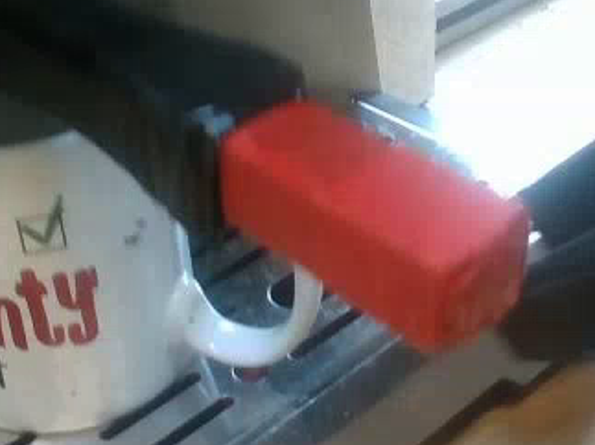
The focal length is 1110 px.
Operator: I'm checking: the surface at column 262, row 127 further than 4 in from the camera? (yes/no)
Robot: Yes
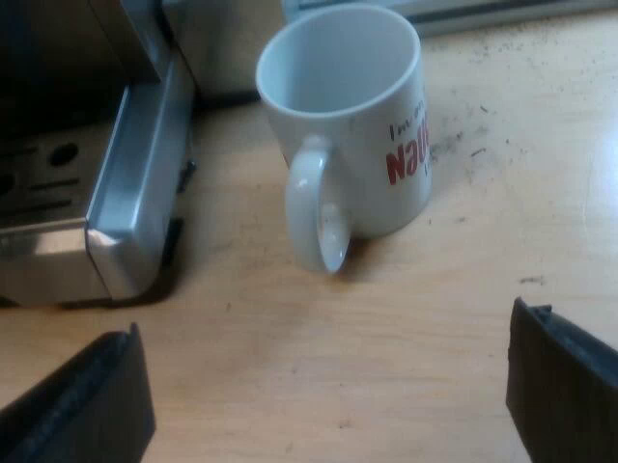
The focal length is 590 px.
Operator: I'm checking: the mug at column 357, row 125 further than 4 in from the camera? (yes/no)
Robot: Yes
